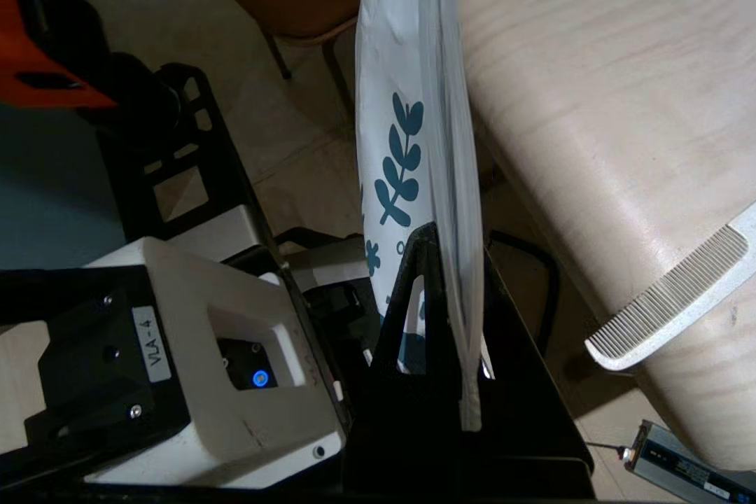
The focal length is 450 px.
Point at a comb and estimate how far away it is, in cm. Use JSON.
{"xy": [718, 262], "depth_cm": 23.9}
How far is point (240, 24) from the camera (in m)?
1.374
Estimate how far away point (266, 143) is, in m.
1.251
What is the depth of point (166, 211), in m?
0.556
